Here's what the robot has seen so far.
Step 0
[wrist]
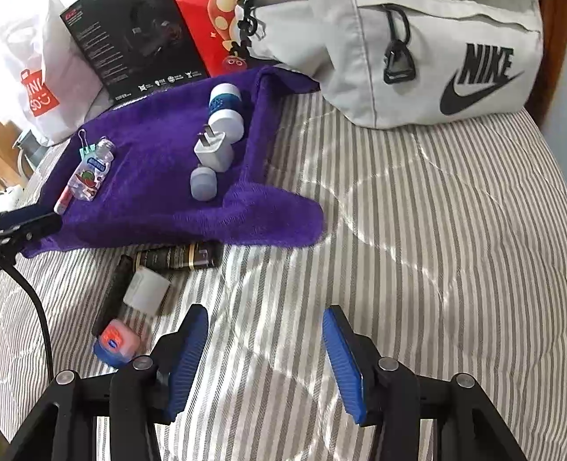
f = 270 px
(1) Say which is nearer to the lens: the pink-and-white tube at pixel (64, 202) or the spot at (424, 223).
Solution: spot at (424, 223)
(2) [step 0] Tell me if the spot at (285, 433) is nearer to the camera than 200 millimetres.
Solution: yes
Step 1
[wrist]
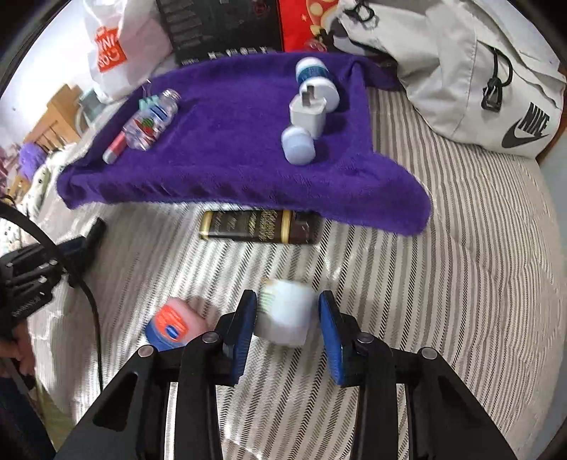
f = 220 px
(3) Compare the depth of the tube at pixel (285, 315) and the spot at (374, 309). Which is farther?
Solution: spot at (374, 309)
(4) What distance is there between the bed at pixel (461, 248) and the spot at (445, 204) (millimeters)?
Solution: 39
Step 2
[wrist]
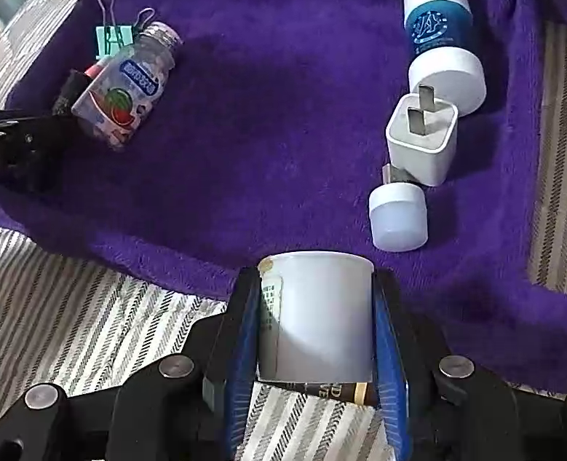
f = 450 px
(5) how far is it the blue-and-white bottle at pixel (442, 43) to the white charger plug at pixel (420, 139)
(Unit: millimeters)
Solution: 50
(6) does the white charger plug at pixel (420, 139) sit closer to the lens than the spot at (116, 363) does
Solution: yes
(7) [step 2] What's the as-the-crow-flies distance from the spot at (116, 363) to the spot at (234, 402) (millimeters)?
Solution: 157
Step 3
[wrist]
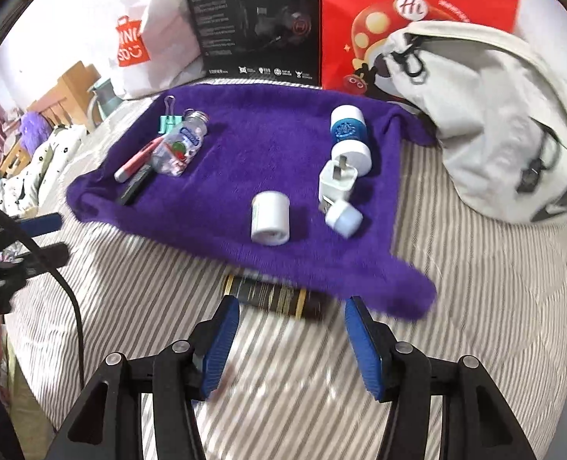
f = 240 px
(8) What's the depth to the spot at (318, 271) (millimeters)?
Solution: 143
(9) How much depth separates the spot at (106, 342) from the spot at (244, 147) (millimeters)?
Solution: 86
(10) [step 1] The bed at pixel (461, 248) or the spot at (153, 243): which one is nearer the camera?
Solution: bed at pixel (461, 248)
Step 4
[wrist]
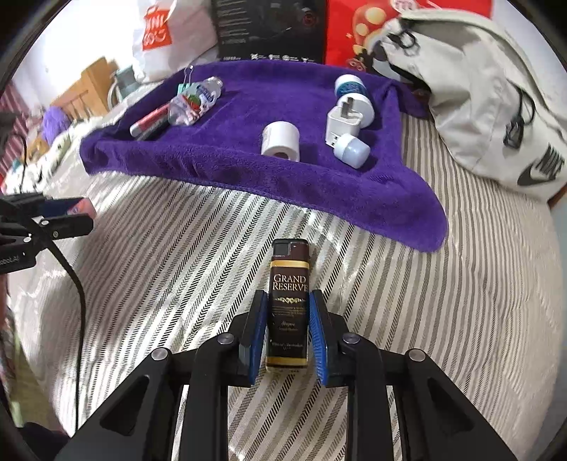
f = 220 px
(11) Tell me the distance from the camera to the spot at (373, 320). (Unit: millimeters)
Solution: 119
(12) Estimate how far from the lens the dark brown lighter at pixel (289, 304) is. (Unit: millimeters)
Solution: 114
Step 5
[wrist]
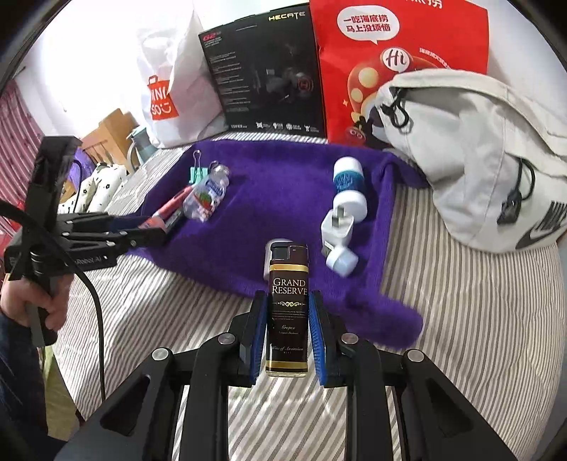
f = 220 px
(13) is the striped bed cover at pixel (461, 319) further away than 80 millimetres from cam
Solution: yes
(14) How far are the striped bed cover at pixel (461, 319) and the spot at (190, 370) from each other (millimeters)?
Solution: 225
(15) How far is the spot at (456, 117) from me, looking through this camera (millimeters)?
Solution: 135
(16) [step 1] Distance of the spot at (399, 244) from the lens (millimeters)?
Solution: 137
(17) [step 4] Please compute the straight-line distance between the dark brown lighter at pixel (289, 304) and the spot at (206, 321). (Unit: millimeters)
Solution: 53
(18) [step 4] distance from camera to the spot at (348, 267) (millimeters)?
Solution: 135
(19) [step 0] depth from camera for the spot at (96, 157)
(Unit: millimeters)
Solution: 277
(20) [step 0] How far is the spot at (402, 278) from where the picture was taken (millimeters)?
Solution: 175
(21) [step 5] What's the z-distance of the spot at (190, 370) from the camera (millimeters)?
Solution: 63
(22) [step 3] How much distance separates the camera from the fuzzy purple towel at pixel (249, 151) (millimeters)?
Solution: 246
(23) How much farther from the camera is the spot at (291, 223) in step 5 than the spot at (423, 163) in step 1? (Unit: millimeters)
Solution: 83
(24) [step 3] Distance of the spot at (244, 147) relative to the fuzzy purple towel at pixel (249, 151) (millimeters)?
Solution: 10
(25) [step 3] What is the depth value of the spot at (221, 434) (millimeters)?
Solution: 125
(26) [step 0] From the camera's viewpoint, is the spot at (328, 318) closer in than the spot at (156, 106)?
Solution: yes
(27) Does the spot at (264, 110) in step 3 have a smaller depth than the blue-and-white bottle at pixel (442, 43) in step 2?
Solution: no
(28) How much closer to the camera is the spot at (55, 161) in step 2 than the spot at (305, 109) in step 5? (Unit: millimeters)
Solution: 53
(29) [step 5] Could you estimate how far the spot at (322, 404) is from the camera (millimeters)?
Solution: 142
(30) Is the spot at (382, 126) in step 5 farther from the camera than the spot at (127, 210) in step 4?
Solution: yes
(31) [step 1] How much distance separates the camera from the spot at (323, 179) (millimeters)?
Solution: 114
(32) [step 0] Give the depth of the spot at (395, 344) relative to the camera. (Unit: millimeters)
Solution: 153
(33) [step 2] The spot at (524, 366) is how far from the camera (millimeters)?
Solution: 134
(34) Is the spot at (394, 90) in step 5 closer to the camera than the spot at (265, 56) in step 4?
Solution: yes
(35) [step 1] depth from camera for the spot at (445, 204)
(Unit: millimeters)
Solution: 145
